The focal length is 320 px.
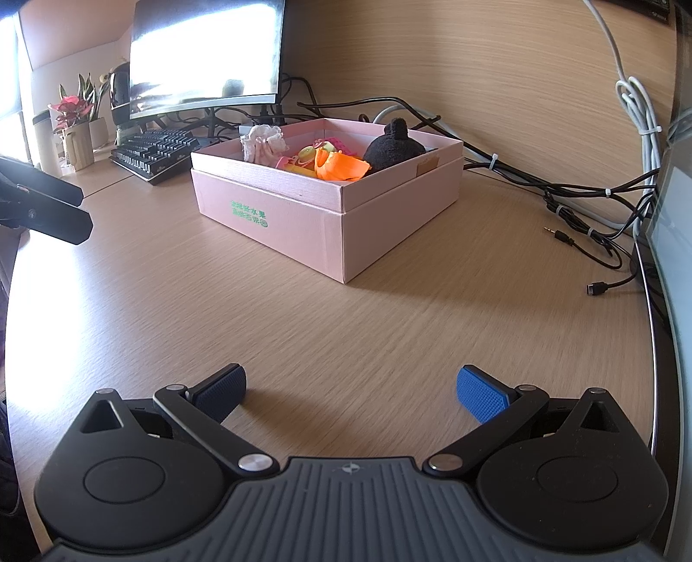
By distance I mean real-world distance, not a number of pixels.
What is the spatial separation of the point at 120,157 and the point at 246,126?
296mm

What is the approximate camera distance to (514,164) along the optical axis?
1.206ft

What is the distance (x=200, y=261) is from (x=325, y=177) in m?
0.12

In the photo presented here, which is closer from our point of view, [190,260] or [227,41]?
[190,260]

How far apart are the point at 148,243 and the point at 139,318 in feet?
0.38

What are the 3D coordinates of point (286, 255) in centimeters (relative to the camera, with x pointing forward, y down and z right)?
(24.4, -2.7, -4.8)

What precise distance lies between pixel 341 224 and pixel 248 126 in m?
0.55

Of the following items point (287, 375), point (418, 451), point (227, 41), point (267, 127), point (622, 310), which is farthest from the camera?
point (227, 41)

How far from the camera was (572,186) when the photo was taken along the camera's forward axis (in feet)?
0.98

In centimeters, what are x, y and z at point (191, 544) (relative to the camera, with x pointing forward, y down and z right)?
(3.3, 3.8, -2.4)

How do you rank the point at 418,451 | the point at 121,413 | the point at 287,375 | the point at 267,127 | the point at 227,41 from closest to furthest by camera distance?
the point at 121,413
the point at 418,451
the point at 287,375
the point at 267,127
the point at 227,41

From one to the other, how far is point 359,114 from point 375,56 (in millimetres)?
108

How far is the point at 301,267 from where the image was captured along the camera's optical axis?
0.23 meters

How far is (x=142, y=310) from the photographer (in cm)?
19.7

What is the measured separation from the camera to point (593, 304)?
199 mm

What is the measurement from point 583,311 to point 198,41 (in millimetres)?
766

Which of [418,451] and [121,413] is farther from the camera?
[418,451]

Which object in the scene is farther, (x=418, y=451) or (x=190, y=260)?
(x=190, y=260)

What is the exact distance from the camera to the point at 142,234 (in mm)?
286

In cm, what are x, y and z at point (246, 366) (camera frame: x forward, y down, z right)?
(16.4, 4.0, -5.5)

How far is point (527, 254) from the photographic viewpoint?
9.89 inches

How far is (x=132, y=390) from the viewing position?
0.14 metres

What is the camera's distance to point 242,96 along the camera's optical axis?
1.519ft
